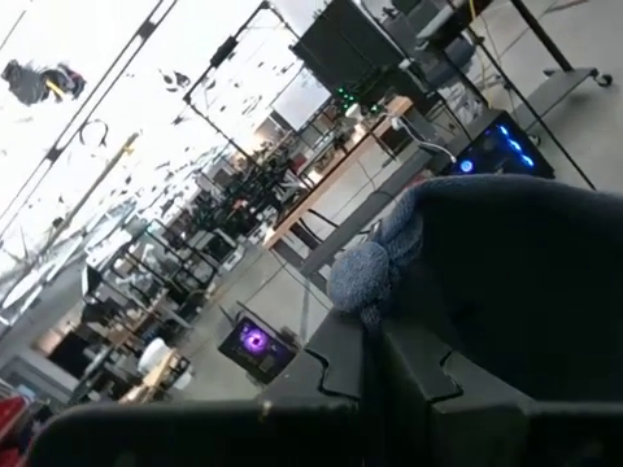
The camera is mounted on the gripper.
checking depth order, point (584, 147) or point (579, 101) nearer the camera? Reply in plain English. Point (584, 147) is nearer the lens.
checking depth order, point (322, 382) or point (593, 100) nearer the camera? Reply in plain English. Point (322, 382) is nearer the lens.
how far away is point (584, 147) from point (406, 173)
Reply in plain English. approx 0.93 m
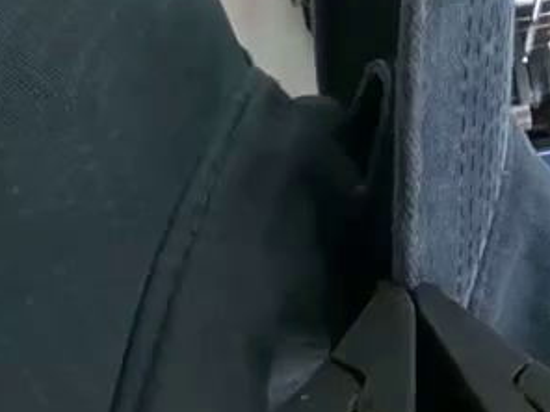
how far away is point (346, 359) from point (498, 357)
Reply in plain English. approx 0.02 m
